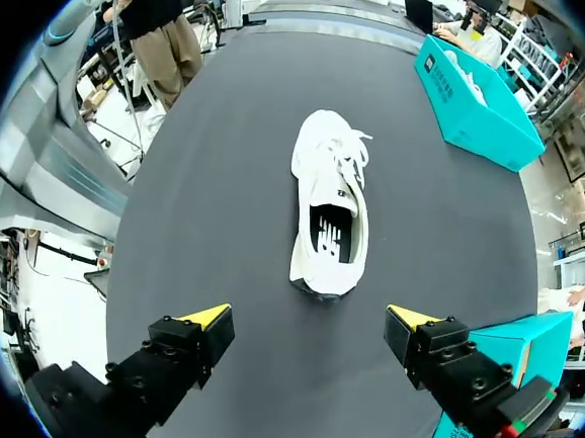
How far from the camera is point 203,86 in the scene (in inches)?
17.68

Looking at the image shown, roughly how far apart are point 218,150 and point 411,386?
0.524 meters

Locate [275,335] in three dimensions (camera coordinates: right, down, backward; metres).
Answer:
(-0.025, 0.157, -0.258)

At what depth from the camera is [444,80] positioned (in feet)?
1.081

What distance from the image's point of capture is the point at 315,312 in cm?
26.7

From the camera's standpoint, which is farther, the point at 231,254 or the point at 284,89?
the point at 284,89

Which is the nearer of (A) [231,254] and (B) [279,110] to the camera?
(A) [231,254]

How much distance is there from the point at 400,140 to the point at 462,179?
15.7cm

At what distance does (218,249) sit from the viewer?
30.3cm

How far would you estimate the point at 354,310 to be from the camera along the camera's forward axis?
265 millimetres

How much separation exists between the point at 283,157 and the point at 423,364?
0.343 metres

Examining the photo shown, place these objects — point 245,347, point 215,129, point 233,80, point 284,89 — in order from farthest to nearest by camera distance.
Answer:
point 233,80
point 284,89
point 215,129
point 245,347

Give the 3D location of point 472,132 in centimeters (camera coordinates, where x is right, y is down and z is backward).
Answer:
(37.6, -19.7, -30.4)

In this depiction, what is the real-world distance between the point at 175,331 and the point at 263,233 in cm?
24.3

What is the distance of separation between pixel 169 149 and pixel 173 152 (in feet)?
0.060

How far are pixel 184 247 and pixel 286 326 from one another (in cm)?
19.7

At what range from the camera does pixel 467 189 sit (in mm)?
324

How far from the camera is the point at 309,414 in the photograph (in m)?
0.211

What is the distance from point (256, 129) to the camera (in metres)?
0.377

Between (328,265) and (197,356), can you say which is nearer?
(197,356)

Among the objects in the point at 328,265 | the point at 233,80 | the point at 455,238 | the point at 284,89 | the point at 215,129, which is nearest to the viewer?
the point at 328,265

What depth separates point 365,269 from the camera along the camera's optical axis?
284 millimetres

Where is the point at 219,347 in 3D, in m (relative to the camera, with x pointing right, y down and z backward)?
(-0.040, 0.065, -0.091)
